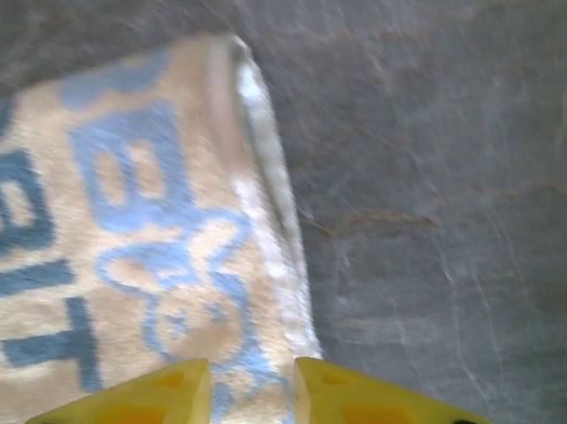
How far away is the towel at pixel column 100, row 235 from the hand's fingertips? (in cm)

7.2

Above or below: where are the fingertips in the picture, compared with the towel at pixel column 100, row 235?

below

